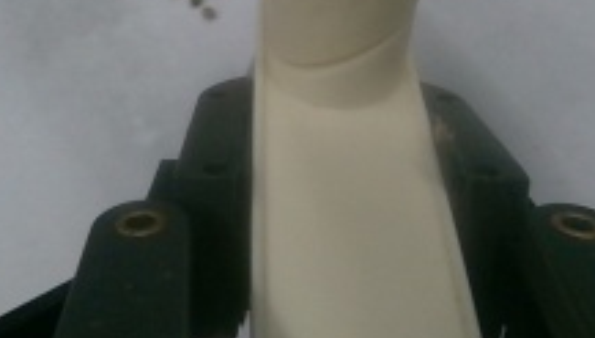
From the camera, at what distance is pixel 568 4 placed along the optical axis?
0.20 meters

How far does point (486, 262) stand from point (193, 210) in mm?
40

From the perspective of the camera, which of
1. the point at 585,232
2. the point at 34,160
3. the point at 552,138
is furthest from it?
the point at 34,160

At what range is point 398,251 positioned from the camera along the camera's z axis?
80mm

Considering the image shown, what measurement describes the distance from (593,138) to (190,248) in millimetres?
151

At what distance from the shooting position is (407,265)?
78mm

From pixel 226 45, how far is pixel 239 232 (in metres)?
0.14

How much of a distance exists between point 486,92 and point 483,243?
0.12 meters

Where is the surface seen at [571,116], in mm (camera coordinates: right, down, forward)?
(84, -16, 183)

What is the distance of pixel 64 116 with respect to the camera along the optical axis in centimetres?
20.8

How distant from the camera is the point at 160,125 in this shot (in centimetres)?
20.2

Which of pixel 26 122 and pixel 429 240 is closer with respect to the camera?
pixel 429 240

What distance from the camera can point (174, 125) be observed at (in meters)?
0.20

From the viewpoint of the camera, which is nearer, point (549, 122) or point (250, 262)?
point (250, 262)

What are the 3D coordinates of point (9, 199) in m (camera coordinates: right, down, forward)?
(-0.097, 0.010, 0.199)

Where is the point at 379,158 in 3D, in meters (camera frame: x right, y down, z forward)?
(0.012, -0.002, 0.089)

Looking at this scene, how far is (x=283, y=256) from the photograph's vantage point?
0.261 ft

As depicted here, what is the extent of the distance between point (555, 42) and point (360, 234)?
144 mm

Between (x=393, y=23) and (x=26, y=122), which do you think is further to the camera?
(x=26, y=122)

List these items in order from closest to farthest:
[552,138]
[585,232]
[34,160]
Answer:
[585,232] < [552,138] < [34,160]

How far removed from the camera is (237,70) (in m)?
0.21

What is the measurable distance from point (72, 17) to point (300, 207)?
0.587 feet

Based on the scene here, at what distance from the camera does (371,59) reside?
0.10 m
